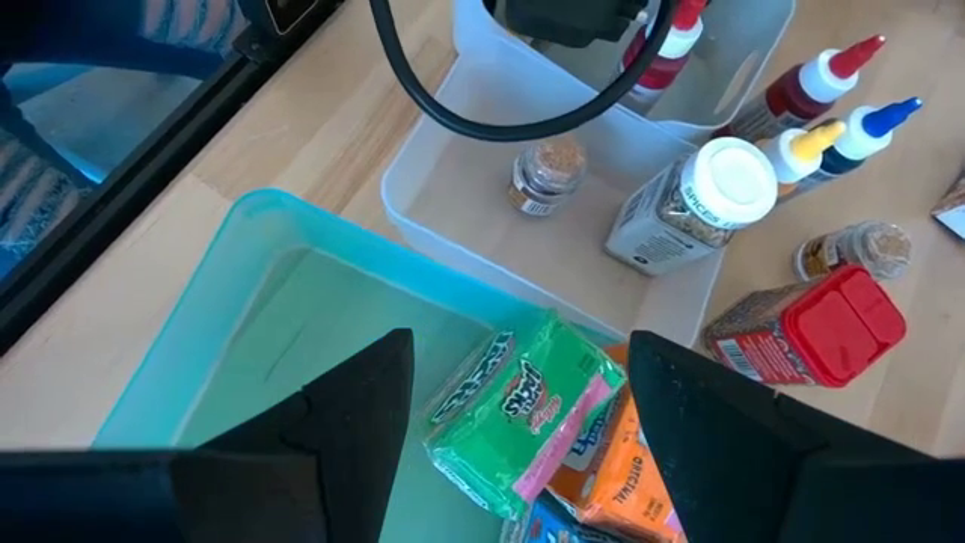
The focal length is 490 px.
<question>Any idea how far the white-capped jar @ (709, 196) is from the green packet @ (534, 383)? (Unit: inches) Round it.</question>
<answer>About 5 inches.</answer>
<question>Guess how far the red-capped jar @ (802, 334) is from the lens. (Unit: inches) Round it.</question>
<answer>About 10 inches.</answer>
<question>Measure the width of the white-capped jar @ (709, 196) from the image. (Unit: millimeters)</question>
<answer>About 51 millimeters.</answer>
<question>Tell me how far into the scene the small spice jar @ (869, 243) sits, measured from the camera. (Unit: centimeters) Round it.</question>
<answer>About 30 centimeters.</answer>
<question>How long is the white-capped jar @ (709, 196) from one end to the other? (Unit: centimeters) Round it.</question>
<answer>About 10 centimeters.</answer>
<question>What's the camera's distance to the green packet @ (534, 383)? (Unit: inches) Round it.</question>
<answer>About 7 inches.</answer>
